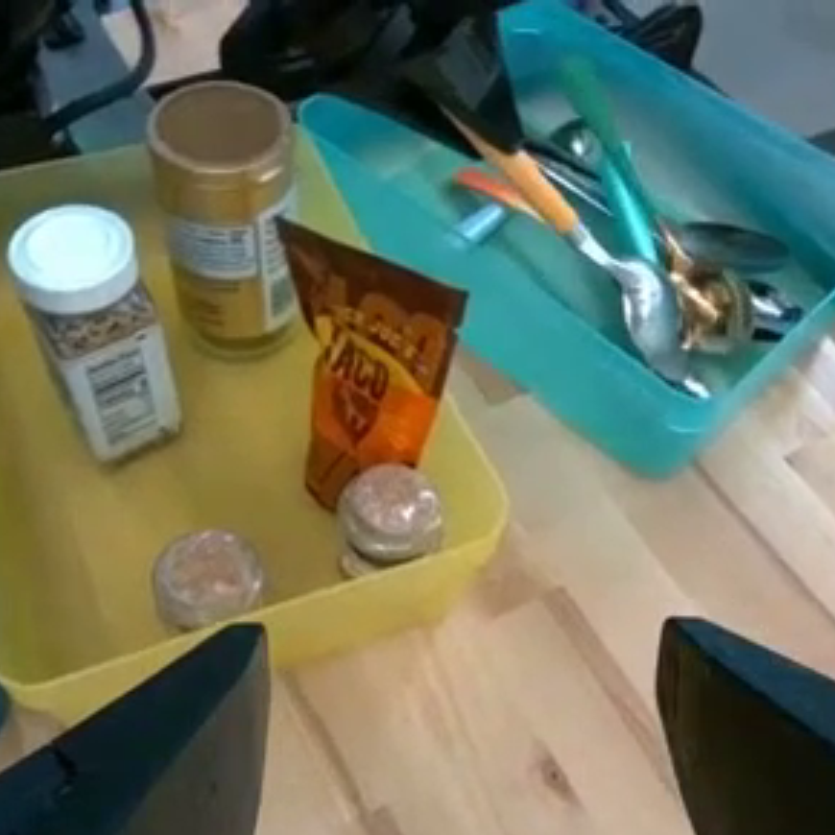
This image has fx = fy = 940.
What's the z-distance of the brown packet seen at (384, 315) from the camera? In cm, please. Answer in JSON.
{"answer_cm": 33.3}
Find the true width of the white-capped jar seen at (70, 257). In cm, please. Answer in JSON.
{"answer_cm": 4.4}
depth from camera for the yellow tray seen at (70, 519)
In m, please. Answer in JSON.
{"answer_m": 0.401}
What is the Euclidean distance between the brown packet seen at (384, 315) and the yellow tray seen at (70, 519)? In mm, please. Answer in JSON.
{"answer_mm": 168}
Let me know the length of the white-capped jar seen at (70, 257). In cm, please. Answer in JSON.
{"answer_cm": 10.6}
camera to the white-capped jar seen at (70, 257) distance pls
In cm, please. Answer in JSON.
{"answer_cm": 33.4}
